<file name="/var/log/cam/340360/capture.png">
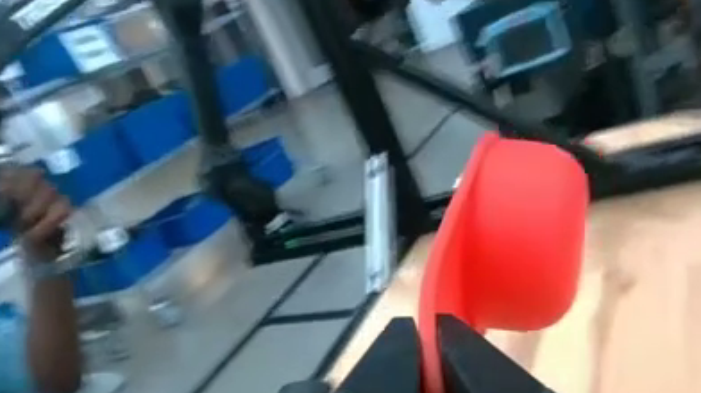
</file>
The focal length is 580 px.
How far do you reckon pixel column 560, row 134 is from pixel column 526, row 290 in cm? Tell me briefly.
44.8 centimetres

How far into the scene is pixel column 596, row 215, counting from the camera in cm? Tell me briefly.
Depth: 53.8 centimetres.

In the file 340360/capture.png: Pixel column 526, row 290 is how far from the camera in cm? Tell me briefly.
Roughly 14.7 centimetres.

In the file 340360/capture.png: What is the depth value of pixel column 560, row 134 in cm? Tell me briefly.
It's roughly 55.8 centimetres from the lens.

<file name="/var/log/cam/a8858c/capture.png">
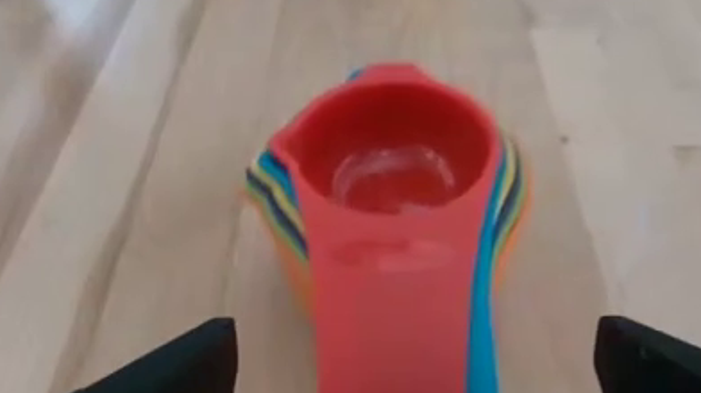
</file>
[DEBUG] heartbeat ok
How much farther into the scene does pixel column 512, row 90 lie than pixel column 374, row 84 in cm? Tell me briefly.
About 10.2 centimetres further away.

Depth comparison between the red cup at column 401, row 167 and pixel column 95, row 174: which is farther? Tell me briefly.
The farther one is pixel column 95, row 174.

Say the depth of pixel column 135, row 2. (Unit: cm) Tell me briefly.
The camera is 36.8 centimetres from pixel column 135, row 2.

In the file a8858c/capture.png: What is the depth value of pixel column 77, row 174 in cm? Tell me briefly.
Looks like 26.5 centimetres.

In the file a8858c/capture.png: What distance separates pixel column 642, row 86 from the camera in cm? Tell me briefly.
Somewhere near 28.4 centimetres.

